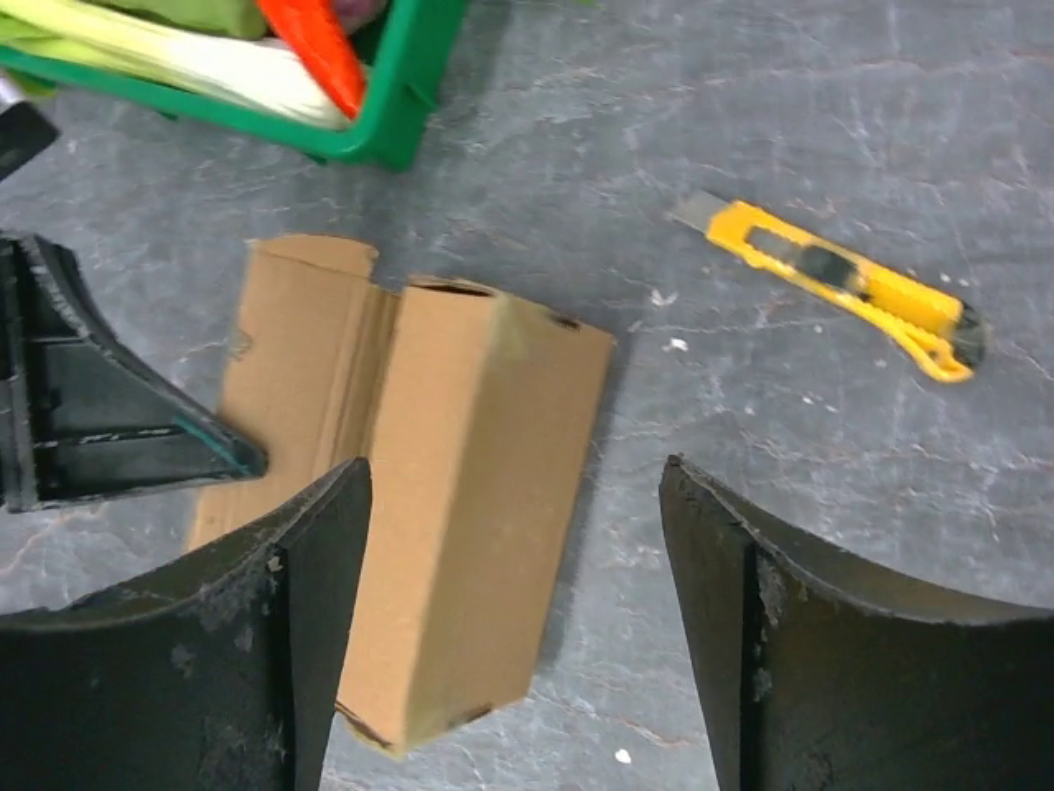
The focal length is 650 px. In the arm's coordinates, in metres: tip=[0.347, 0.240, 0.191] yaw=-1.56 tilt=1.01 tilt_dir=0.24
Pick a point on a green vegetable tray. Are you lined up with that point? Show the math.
Green vegetable tray: pixel (404, 48)
Spot straight below the gripper: (636, 462)
Offset right in the image: about -0.095 m
Offset up in the image: about 0.196 m
Image right, in the arm's axes = (cos(yaw), sin(yaw)) = (cos(-1.56), sin(-1.56)) = (0.011, -1.000)
Image up, in the arm's axes = (-sin(yaw), cos(yaw)) = (1.000, 0.011)
Move = offset right * image right + offset up * image up = -0.095 * (0.011, -1.000) + 0.196 * (1.000, 0.011) = (0.195, 0.097) m
New position = tip + move = (0.347, 0.240) + (0.195, 0.097) = (0.542, 0.337) m
Length of the move = sqrt(0.195^2 + 0.097^2) = 0.218 m
Lined up (within 0.02 m)? 0.218 >= 0.02, so no
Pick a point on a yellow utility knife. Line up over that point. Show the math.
Yellow utility knife: pixel (931, 322)
Spot straight below the gripper: (636, 462)
Offset right in the image: about 0.129 m
Offset up in the image: about 0.060 m
Image right, in the arm's axes = (cos(yaw), sin(yaw)) = (cos(-1.56), sin(-1.56)) = (0.011, -1.000)
Image up, in the arm's axes = (-sin(yaw), cos(yaw)) = (1.000, 0.011)
Move = offset right * image right + offset up * image up = 0.129 * (0.011, -1.000) + 0.060 * (1.000, 0.011) = (0.061, -0.128) m
New position = tip + move = (0.347, 0.240) + (0.061, -0.128) = (0.408, 0.112) m
Length of the move = sqrt(0.061^2 + (-0.128)^2) = 0.142 m
Lined up already (within 0.02 m)? 0.142 >= 0.02, so no
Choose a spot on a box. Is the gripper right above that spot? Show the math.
Box: pixel (466, 388)
Spot straight below the gripper: (636, 462)
Offset right in the image: about -0.048 m
Offset up in the image: about 0.030 m
Image right, in the arm's axes = (cos(yaw), sin(yaw)) = (cos(-1.56), sin(-1.56)) = (0.011, -1.000)
Image up, in the arm's axes = (-sin(yaw), cos(yaw)) = (1.000, 0.011)
Move = offset right * image right + offset up * image up = -0.048 * (0.011, -1.000) + 0.030 * (1.000, 0.011) = (0.029, 0.048) m
New position = tip + move = (0.347, 0.240) + (0.029, 0.048) = (0.376, 0.288) m
Length of the move = sqrt(0.029^2 + 0.048^2) = 0.056 m
Lined up (within 0.02 m)? 0.056 >= 0.02, so no
